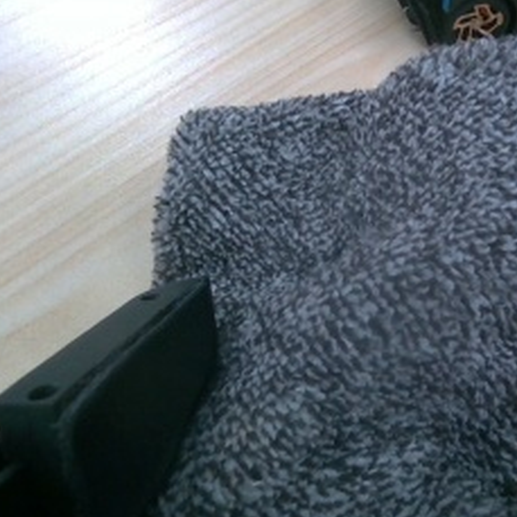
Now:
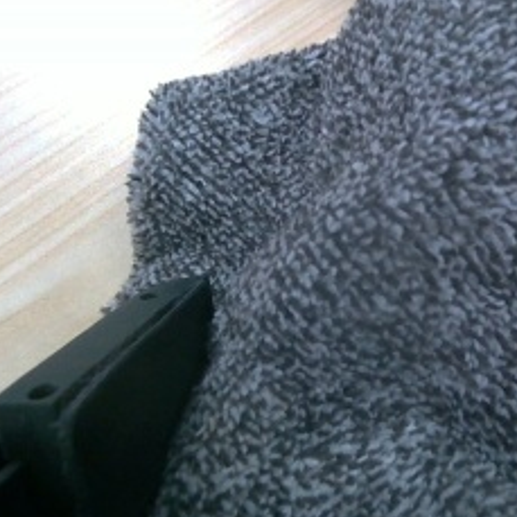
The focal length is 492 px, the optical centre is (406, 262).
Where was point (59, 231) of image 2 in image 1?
[67, 246]
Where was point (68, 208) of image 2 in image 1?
[76, 223]
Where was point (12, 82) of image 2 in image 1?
[18, 89]
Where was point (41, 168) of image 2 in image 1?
[48, 180]
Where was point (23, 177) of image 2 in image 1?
[30, 189]
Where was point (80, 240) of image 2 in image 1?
[87, 256]
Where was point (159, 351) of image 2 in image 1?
on the gripper
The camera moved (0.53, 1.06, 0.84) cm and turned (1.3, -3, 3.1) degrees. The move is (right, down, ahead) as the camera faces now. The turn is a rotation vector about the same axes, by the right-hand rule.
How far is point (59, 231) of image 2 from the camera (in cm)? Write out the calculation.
In image 1: (67, 246)
Lens distortion: small
With the camera's turn undone = (67, 246) rotated by (-1.3, 3, -3.1) degrees = (104, 275)
Shift in x = 104 − 59 = 45 px
Pixels from centre = 104 − 406 = -302 px
Depth = (focal length × move right − pixels from centre × move ahead) ÷ shift = (492 × 0.53 − (-302) × 0.84) ÷ 45 = (260.76 − (-253.68)) ÷ 45 = 514.44 ÷ 45 = 11.4 cm
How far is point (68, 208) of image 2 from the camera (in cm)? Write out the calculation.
In image 1: (76, 223)
Lens distortion: small
With the camera's turn undone = (76, 223) rotated by (-1.3, 3, -3.1) degrees = (111, 252)
Shift in y = 252 − 208 = 44 px
Pixels from centre = 252 − 262 = -10 px
Depth = (focal length × move down − pixels from centre × move ahead) ÷ shift = (492 × 1.06 − (-10) × 0.84) ÷ 44 = (521.52 − (-8.4)) ÷ 44 = 529.92 ÷ 44 = 12.0 cm
